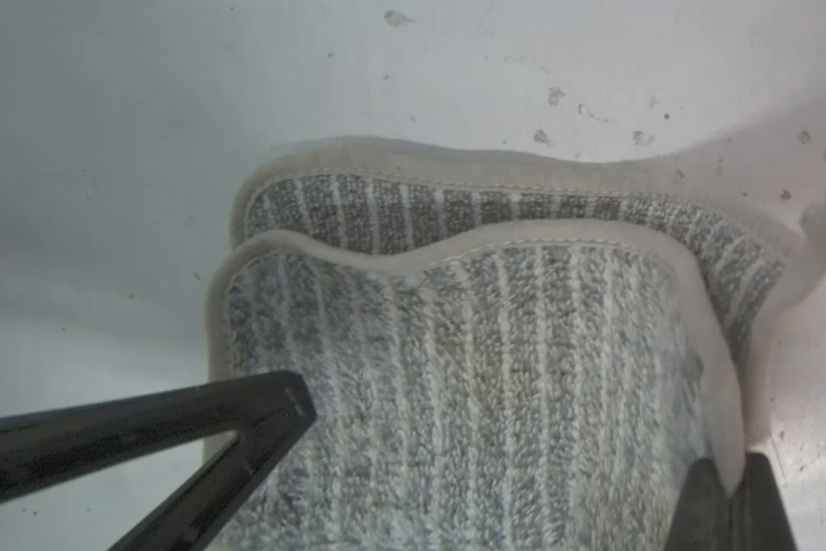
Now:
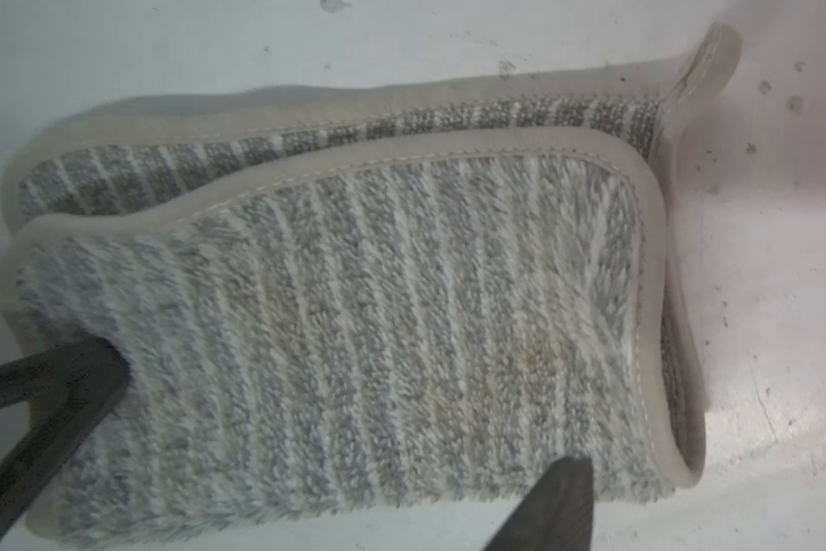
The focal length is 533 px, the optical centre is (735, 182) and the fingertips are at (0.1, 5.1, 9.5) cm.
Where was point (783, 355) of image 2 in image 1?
[800, 400]
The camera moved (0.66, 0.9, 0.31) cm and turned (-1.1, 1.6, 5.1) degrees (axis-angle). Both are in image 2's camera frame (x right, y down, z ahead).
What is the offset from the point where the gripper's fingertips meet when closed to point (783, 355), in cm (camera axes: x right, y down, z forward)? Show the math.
Same point in image 1: (800, 400)
Lens distortion: small, but non-square pixels can throw off triangulation
Estimated depth ≈ 17.2 cm
Right of the camera ≈ 1.6 cm
Down from the camera ≈ 5.2 cm
Offset = (right, down, depth) - fingertips = (1.6, 5.2, 17.2) - (0.1, 5.1, 9.5) = (1.5, 0.1, 7.7) cm
If I closed now, would that point be between the fingertips? no
